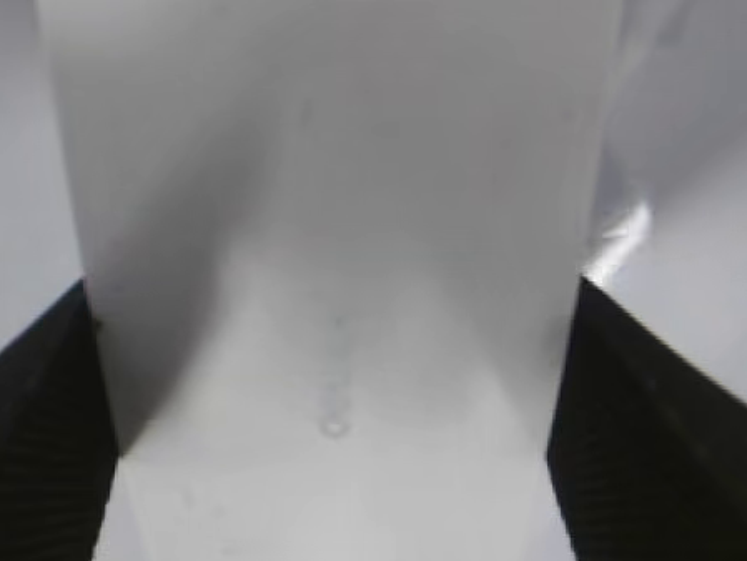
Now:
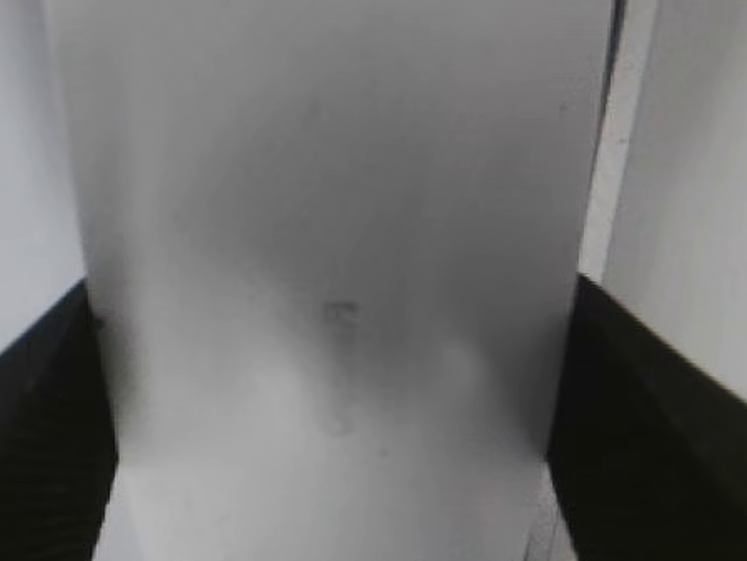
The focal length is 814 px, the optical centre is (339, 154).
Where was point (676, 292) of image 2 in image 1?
out of view
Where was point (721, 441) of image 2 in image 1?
on the gripper
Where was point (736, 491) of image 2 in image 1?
on the gripper
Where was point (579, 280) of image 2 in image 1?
on the gripper
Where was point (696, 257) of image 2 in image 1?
out of view
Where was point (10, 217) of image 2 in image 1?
out of view
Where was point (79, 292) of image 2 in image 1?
on the gripper
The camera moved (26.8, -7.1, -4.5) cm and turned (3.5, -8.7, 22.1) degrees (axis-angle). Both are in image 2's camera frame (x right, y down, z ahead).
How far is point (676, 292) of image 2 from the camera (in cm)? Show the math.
In image 1: out of view, so can't triangulate
Depth by eye: about 15.3 cm
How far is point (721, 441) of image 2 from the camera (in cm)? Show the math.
In image 1: it moves with the camera, so can't triangulate
Depth by eye: about 7.6 cm
